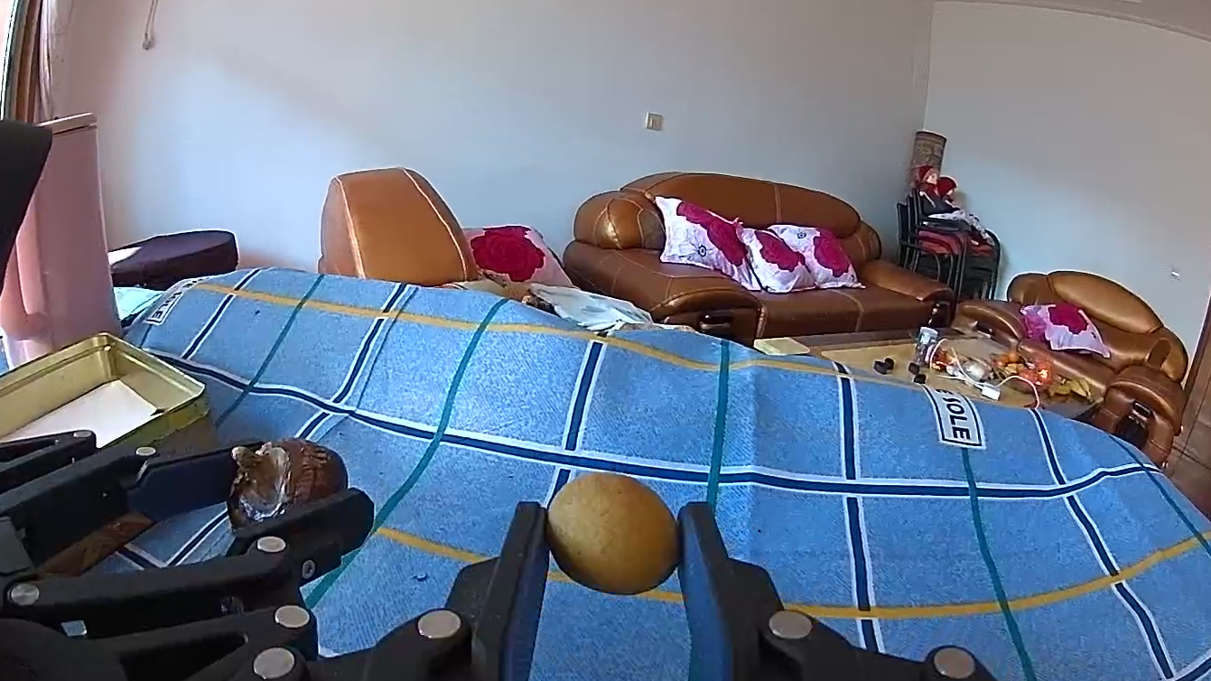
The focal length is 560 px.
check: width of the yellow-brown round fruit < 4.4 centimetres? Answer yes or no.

yes

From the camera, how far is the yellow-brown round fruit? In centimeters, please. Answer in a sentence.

I'd estimate 10.7 centimetres.

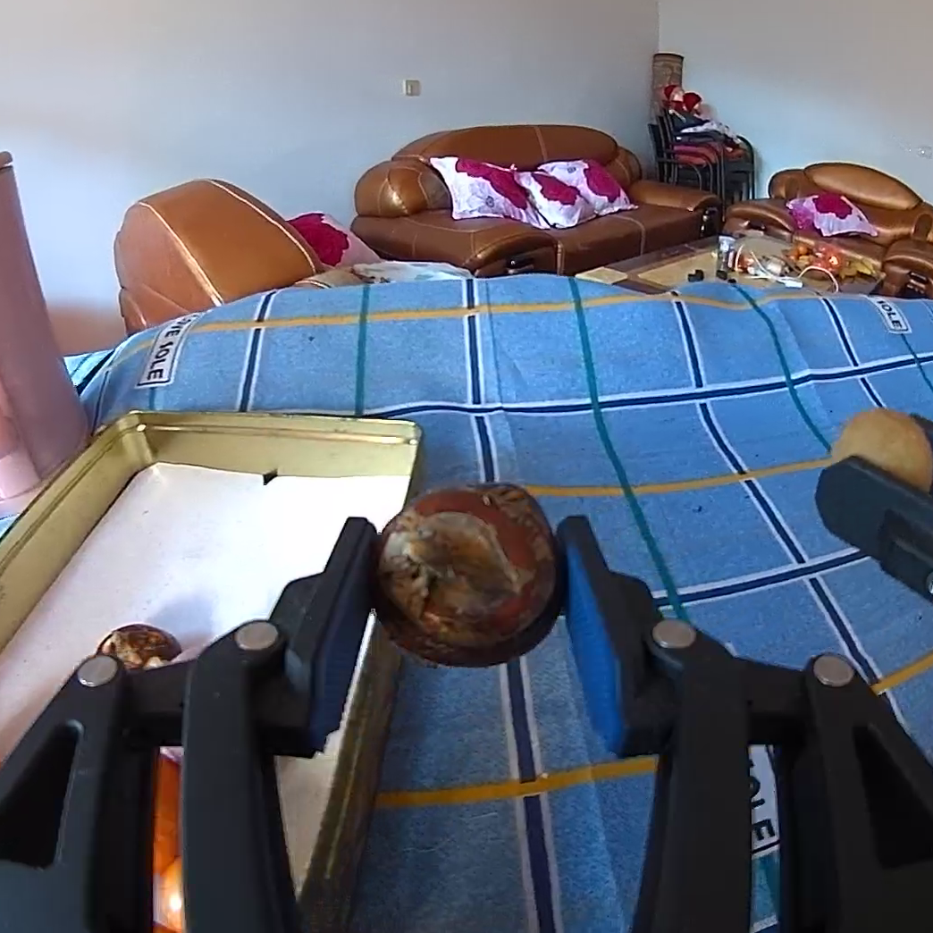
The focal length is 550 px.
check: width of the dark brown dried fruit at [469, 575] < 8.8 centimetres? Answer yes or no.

yes

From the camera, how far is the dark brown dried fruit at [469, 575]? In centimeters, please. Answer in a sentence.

I'd estimate 10.0 centimetres.

